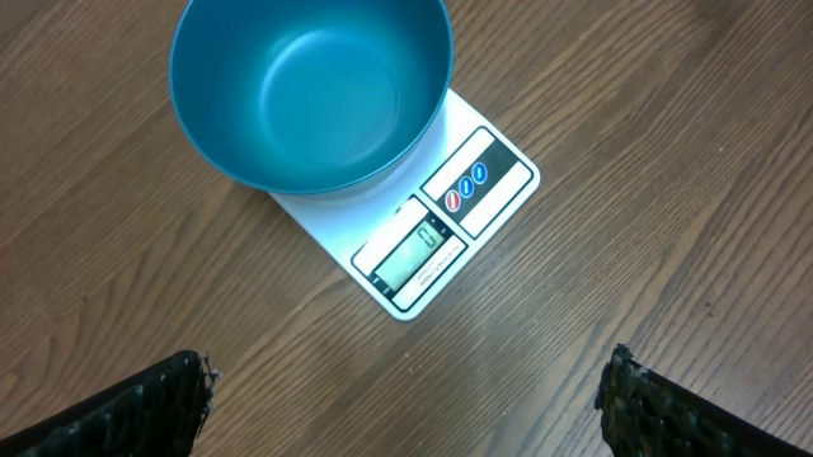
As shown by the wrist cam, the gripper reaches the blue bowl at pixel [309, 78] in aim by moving up.
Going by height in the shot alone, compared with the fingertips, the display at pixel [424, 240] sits higher.
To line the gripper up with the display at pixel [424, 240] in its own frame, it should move 1.2 centimetres right and 6.6 centimetres down.
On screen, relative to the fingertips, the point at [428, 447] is lower.
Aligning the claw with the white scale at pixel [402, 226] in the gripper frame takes 0.4 centimetres left and 5.7 centimetres down.
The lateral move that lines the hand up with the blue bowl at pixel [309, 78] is 7.2 centimetres left.
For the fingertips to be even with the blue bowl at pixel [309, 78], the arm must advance 24.7 centimetres.
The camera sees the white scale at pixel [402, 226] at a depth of 29.8 centimetres.
